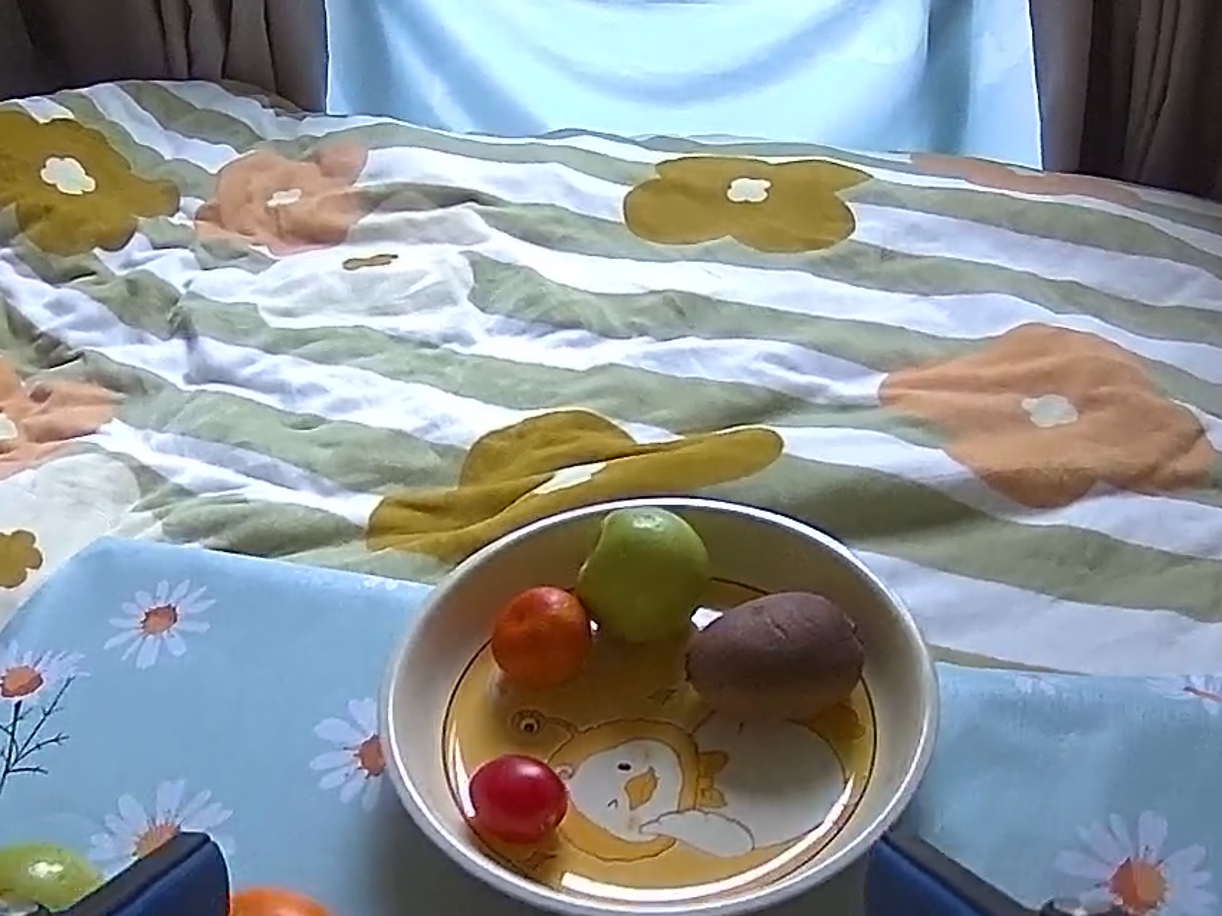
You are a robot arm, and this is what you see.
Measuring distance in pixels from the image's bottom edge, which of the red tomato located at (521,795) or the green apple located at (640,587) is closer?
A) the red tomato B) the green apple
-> A
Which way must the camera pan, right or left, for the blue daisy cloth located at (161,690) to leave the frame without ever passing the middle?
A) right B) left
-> A
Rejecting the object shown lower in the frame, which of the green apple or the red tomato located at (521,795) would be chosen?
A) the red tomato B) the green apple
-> B
